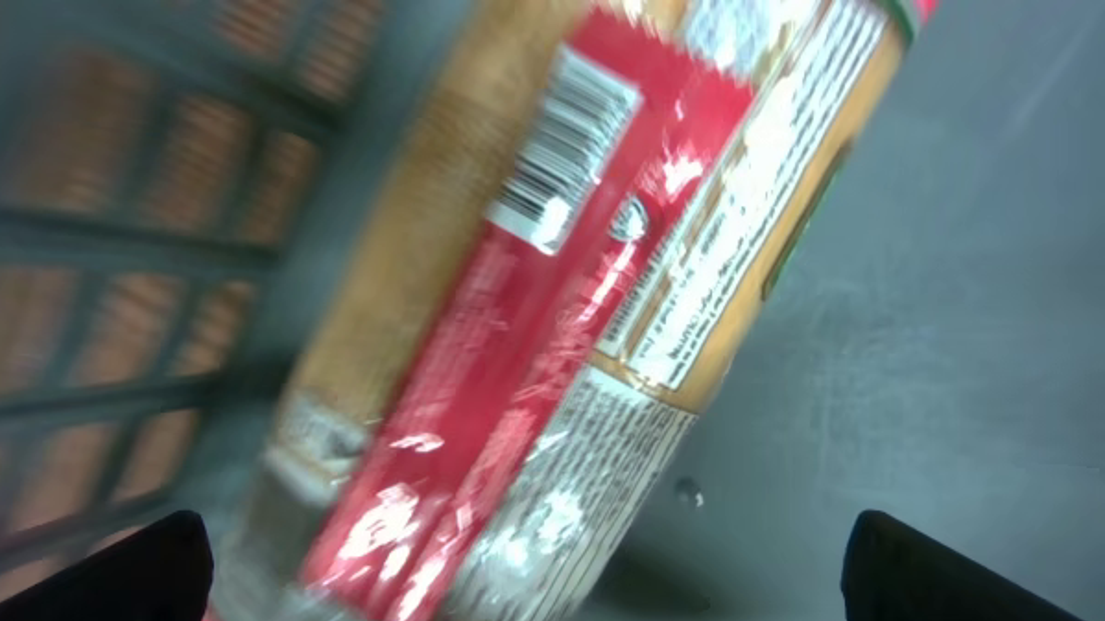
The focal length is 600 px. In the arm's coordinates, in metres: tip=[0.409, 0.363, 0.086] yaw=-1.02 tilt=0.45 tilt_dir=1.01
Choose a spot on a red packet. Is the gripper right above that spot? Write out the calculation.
Red packet: pixel (644, 111)
Where the gripper would land: (537, 499)
Gap right in the image ~ 0.020 m
Gap up in the image ~ 0.072 m
Image right, in the arm's axes = (cos(yaw), sin(yaw)) = (cos(-1.02), sin(-1.02)) = (0.523, -0.852)
Image up, in the arm's axes = (-sin(yaw), cos(yaw)) = (0.852, 0.523)
Move = gap right * image right + gap up * image up = 0.020 * (0.523, -0.852) + 0.072 * (0.852, 0.523) = (0.072, 0.021) m
Goal = tip + move = (0.409, 0.363) + (0.072, 0.021) = (0.481, 0.384) m
Length of the move = sqrt(0.072**2 + 0.021**2) = 0.075 m
Lined up (within 0.02 m)? 0.075 >= 0.02, so no
